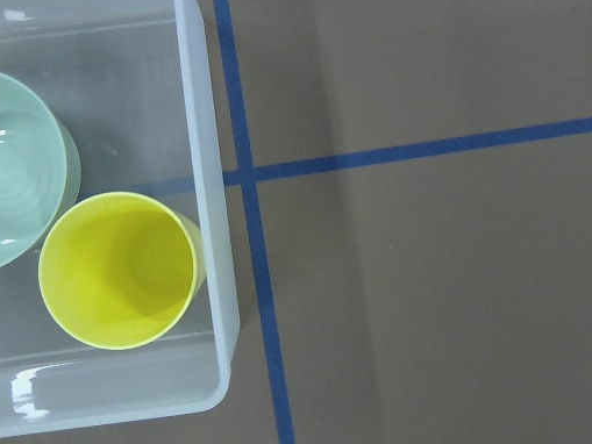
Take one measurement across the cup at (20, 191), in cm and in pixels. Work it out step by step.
Real span ~ 10.9 cm
Opposite edges: (20, 84), (20, 255)
Apparent span = 255 - 84 = 171 px
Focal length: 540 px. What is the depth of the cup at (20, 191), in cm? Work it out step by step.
Distance from the camera = focal length * real span / apparent span = 540 * 10.9 / 171 = 34.4 cm
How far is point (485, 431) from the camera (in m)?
0.345
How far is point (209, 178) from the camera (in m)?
0.282
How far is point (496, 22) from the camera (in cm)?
36.5
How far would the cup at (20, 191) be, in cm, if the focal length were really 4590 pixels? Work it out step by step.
Distance from the camera = focal length * real span / apparent span = 4590 * 10.9 / 171 = 292.6 cm
